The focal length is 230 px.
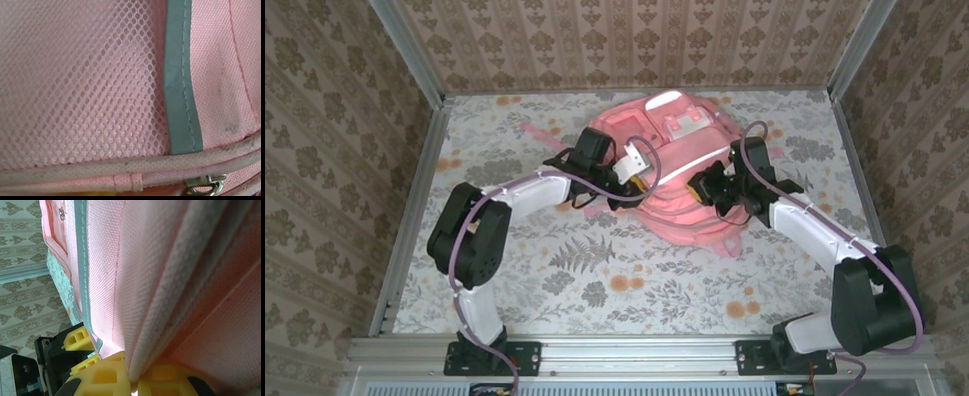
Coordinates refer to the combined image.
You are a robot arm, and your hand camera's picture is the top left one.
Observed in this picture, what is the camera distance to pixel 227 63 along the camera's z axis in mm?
78

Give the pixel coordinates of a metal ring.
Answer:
(204, 188)

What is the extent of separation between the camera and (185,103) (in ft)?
0.22

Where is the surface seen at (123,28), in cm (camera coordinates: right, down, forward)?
(-0.2, -2.3, 7.8)

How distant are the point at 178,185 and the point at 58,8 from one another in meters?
0.07

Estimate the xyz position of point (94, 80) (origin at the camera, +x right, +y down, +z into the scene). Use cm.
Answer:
(-1.1, -0.5, 7.2)

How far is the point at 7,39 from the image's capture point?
0.08 meters

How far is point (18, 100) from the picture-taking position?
0.238 ft

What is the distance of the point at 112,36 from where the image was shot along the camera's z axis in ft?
0.25

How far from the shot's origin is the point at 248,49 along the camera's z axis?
0.08 meters

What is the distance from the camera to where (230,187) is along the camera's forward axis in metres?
0.08

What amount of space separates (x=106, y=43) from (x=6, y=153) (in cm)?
4.3

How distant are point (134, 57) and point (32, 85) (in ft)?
0.11

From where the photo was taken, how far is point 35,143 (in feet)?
0.21
